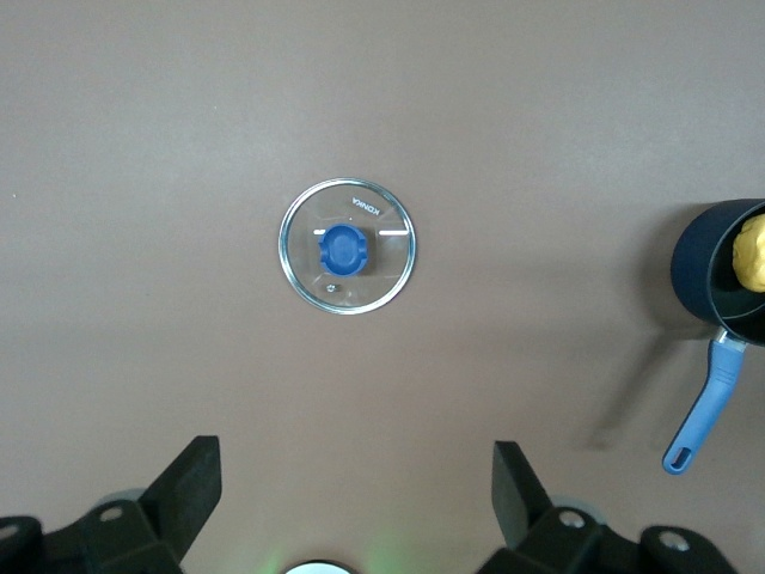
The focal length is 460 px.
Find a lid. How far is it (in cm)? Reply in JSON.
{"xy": [347, 246], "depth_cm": 53.7}
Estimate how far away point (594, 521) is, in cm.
10.6
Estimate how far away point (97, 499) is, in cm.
67.2
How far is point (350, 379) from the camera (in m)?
0.63
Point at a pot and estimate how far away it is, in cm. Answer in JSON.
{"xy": [707, 281], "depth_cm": 50.3}
